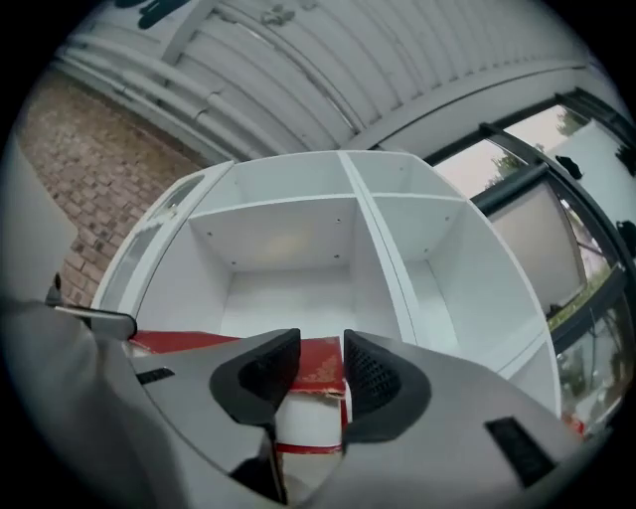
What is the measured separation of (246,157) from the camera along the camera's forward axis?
976 millimetres

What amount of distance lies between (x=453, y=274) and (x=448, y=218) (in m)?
0.160

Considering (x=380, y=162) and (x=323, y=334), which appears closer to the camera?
(x=323, y=334)

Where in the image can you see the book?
[318, 360]

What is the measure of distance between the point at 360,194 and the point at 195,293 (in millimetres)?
448

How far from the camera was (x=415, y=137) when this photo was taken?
1.007 m

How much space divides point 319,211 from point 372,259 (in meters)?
0.153

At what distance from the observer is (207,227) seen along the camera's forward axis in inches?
12.39

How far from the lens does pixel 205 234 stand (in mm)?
332

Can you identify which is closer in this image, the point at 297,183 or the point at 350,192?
the point at 350,192

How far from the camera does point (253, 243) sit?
37.1cm

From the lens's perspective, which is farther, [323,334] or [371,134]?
[371,134]

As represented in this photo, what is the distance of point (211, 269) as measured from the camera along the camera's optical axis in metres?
0.372

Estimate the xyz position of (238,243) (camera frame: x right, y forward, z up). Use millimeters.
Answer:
(-216, 368, 29)

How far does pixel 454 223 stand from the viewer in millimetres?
324

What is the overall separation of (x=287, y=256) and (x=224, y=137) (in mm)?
1102

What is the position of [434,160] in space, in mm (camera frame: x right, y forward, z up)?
(1131, 1131, 929)

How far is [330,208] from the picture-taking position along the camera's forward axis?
0.989 feet
